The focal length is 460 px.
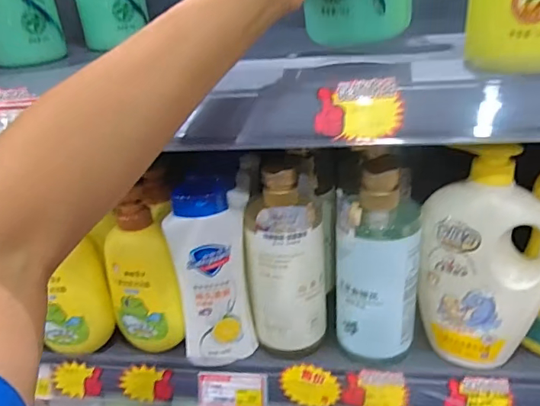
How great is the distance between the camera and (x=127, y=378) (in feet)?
1.70

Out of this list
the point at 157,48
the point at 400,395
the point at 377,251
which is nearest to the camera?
the point at 157,48

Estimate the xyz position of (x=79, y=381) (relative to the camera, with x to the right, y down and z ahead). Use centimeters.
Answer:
(-21.7, 20.4, 52.5)

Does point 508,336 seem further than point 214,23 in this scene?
Yes

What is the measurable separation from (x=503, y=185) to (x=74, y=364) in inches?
19.49

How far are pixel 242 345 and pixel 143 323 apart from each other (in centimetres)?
11.2

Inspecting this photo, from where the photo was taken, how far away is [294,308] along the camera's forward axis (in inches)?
18.86

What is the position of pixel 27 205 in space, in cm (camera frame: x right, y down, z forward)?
(-11.5, 0.1, 21.9)

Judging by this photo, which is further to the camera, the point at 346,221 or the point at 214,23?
the point at 346,221

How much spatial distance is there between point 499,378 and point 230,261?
0.957 ft

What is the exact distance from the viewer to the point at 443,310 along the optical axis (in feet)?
1.53

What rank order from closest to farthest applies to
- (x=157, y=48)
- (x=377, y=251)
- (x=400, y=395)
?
(x=157, y=48) < (x=377, y=251) < (x=400, y=395)

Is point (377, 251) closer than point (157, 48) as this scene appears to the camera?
No

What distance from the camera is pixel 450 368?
47.7cm

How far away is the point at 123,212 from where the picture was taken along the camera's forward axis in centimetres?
47.5

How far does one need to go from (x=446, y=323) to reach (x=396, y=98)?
0.25 metres

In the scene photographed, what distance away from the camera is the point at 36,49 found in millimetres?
542

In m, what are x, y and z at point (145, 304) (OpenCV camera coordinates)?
(-0.133, 0.109, 0.492)

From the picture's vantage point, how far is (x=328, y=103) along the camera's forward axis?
1.134 feet

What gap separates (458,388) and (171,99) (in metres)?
0.40

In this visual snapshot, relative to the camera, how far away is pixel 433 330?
48.8 centimetres

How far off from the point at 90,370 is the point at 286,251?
277 millimetres

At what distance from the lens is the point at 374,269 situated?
1.436 ft
